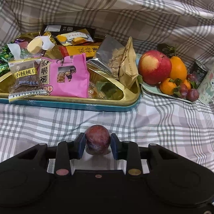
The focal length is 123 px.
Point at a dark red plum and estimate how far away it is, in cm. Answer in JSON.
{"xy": [97, 141], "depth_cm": 13.1}
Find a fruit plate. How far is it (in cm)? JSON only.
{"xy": [152, 89], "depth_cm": 25.9}
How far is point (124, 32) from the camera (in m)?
0.270
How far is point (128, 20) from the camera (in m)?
0.244
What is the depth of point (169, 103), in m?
0.244
